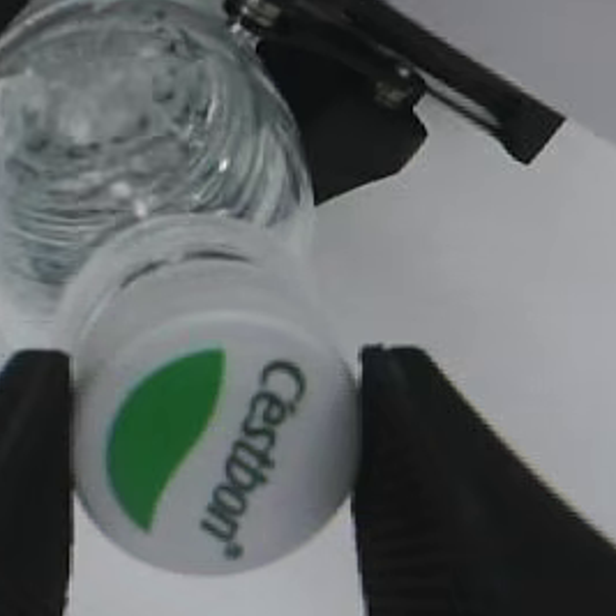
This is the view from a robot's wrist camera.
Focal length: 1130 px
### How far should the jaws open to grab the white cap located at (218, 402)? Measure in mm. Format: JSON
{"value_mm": 28}

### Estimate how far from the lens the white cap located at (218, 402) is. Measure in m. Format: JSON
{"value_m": 0.110}

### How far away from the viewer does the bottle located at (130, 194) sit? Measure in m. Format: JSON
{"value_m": 0.170}

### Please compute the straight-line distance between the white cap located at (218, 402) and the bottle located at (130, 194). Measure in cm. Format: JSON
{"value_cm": 6.5}

